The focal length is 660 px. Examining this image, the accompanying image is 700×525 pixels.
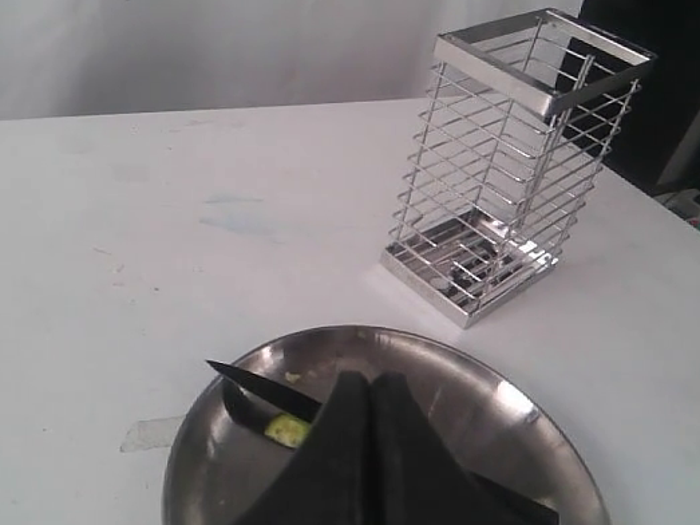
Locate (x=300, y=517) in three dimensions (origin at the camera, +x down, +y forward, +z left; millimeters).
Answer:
(28, 73, 5)

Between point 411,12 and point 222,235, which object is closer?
point 222,235

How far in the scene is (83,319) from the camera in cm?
45.1

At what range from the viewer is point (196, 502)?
14.16 inches

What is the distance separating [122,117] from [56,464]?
1.397 feet

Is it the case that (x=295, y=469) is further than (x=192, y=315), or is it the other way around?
(x=192, y=315)

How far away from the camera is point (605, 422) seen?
1.556 feet

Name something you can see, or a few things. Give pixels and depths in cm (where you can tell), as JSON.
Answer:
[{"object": "plate", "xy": [523, 409], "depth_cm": 44.7}, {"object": "knife", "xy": [249, 385], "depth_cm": 41.5}, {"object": "holder", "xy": [510, 166]}]

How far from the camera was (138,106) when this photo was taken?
748 mm

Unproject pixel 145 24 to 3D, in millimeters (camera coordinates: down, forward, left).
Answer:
(-251, 699, 216)

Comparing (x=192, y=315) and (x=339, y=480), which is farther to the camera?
(x=192, y=315)

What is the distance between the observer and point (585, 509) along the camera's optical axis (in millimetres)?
397

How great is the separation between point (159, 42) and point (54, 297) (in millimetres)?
366

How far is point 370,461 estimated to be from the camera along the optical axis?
90mm

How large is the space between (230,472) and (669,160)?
2396 mm

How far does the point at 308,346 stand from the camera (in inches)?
18.27

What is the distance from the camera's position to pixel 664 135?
237.3cm

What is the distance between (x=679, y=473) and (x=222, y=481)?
30.5 centimetres
